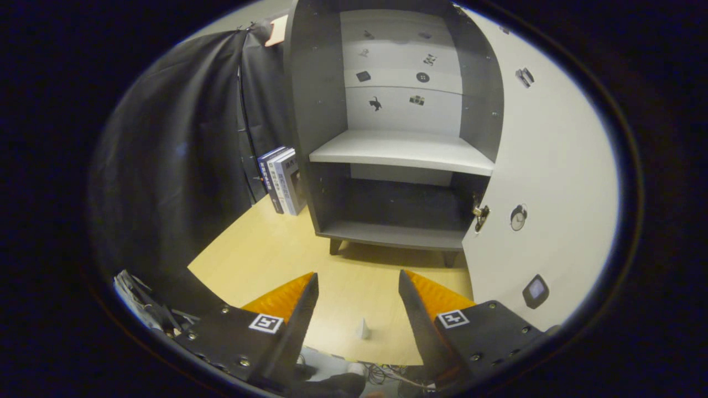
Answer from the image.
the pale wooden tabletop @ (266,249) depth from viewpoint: 53 centimeters
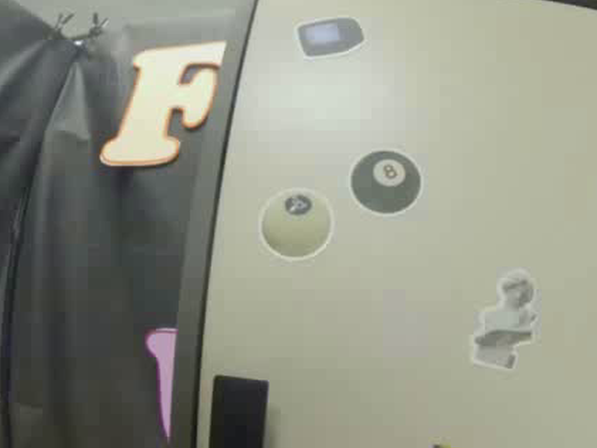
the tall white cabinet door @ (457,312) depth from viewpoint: 26 centimeters
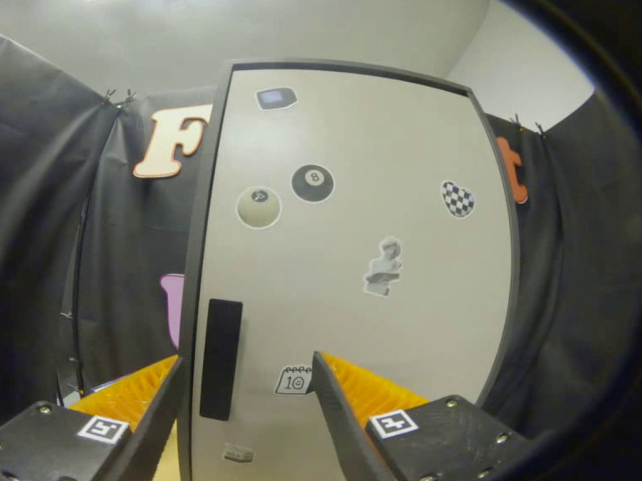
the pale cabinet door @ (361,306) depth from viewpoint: 27 centimeters
